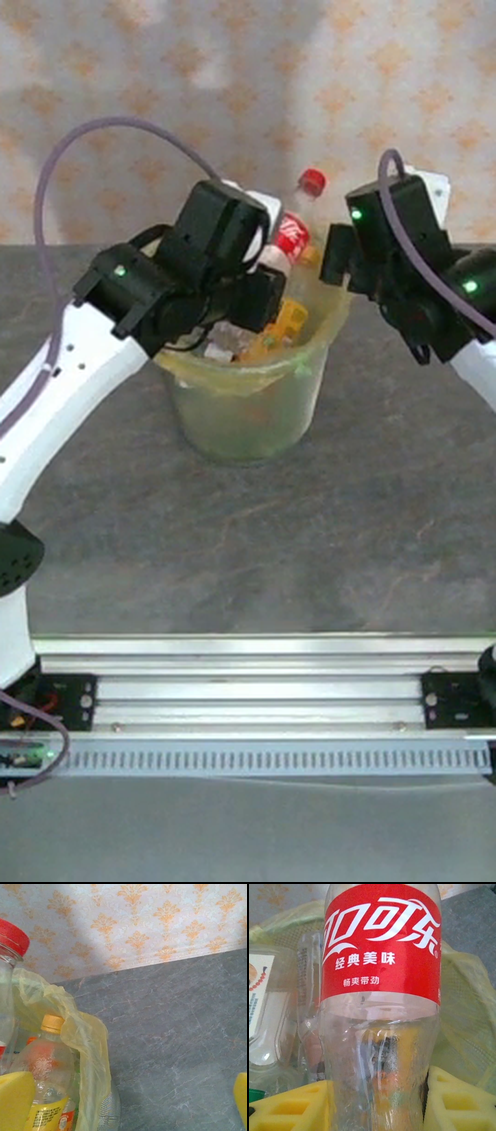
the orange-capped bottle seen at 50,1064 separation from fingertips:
14.1 centimetres
